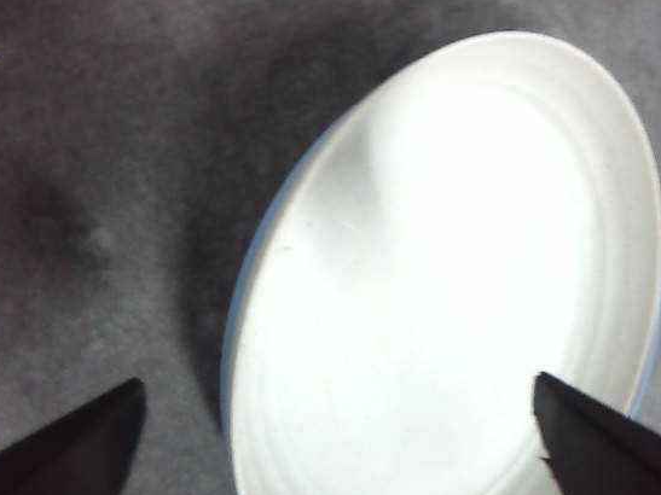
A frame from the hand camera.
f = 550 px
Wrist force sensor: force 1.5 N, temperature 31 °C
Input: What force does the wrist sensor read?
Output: The wrist sensor reads a force of 1.5 N.
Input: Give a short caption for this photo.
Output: Empty dish beneath a robot gripper
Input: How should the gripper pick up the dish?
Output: Pinch its rim gently and keep it level.
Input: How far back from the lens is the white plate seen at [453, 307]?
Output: 0.211 m
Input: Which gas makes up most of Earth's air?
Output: Nitrogen
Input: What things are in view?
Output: A shallow white dish with a blue outside sits on a dark grey surface, with two dark gripper fingers at the bottom edge.
